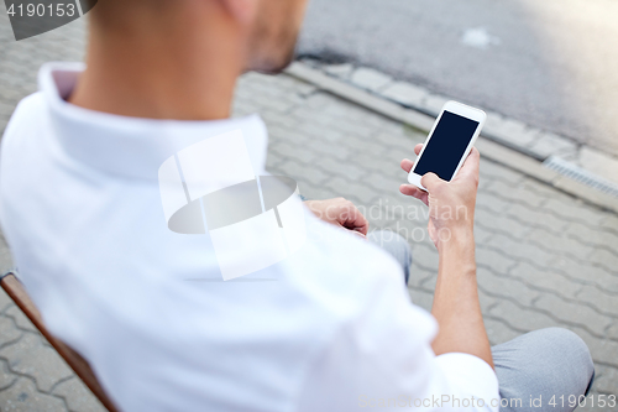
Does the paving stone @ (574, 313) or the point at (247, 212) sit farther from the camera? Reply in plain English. The paving stone @ (574, 313) is deeper.
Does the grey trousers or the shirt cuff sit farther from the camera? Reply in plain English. The grey trousers is deeper.
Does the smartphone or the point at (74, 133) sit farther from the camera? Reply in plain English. The smartphone is deeper.
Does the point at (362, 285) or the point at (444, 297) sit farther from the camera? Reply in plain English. The point at (444, 297) is deeper.
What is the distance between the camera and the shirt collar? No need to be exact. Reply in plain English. The camera is 64 centimetres from the shirt collar.
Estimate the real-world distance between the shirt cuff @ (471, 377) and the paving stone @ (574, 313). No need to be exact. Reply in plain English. Roughly 98 centimetres.
